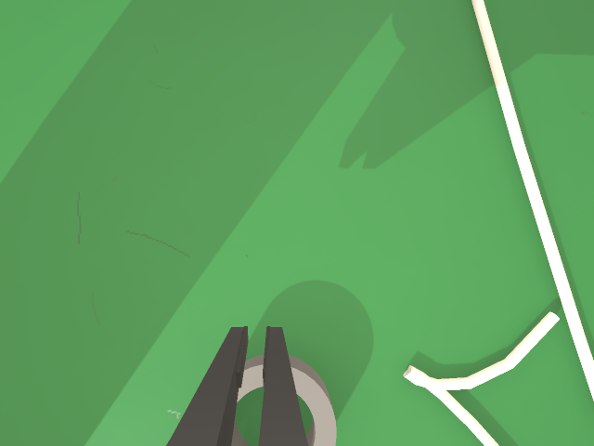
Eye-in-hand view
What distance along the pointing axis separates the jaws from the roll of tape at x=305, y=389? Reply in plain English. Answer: 0.3 inches along the approach axis.
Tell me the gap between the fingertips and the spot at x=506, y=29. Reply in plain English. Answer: About 7.0 inches straight-line.
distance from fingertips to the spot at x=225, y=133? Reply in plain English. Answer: About 3.7 inches from the spot at x=225, y=133.
